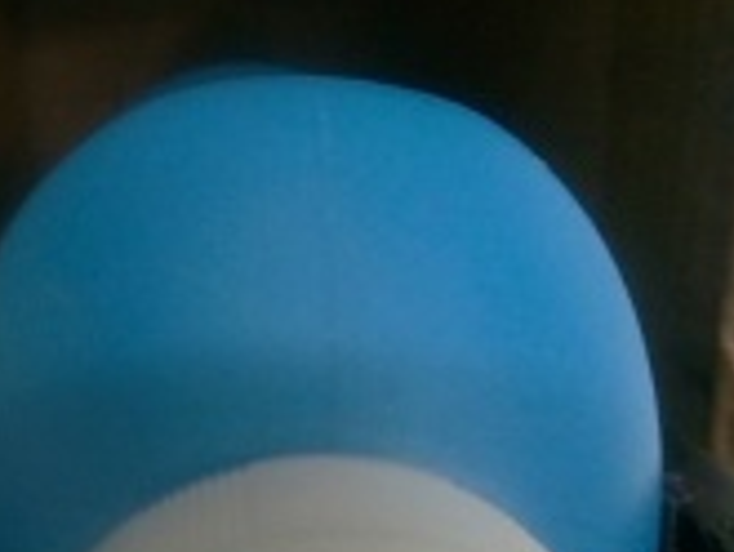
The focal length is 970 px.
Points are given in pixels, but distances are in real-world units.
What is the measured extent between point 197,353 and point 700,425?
0.042 metres

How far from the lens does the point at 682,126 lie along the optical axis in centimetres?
10.7

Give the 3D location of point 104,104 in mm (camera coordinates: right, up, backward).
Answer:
(-67, 44, -244)

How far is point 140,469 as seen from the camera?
0.229ft

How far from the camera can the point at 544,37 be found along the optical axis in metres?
0.148

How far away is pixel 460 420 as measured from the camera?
7.6 cm

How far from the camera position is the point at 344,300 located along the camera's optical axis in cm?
7.5

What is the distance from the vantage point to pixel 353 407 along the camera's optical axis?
0.239ft

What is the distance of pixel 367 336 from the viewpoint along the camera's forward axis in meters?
0.074

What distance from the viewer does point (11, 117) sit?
0.213 metres

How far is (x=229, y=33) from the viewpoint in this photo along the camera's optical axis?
0.246 m

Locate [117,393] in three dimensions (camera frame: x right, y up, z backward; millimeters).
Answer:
(-19, -9, -71)

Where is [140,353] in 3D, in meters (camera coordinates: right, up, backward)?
(-0.017, -0.006, -0.071)
